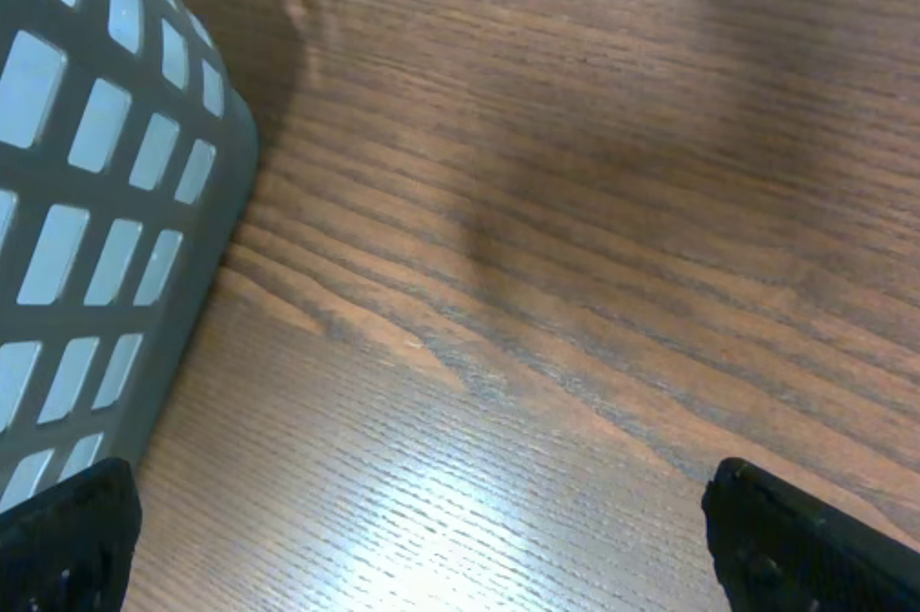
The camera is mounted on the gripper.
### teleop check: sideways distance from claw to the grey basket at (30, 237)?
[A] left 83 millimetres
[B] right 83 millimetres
[A] left 83 millimetres

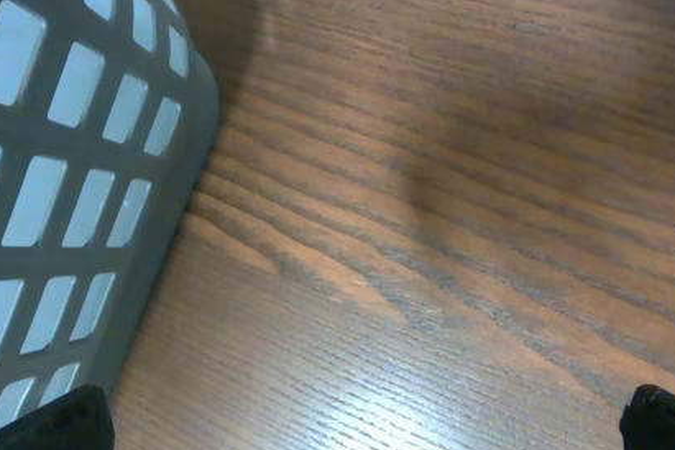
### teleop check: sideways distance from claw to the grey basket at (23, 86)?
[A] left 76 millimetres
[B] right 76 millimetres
[A] left 76 millimetres

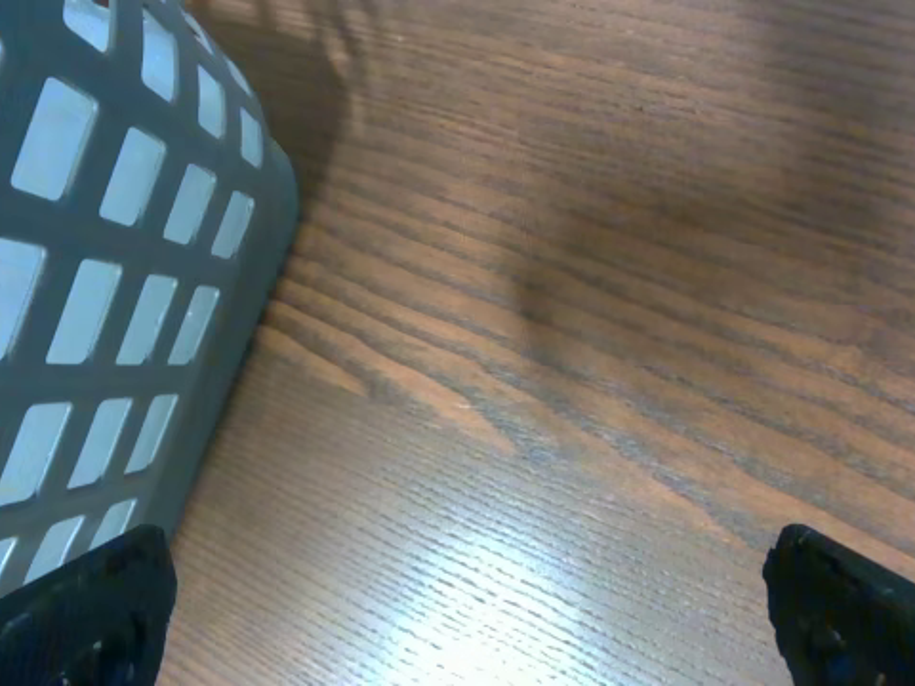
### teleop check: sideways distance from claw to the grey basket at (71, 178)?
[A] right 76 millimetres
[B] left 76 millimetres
[B] left 76 millimetres

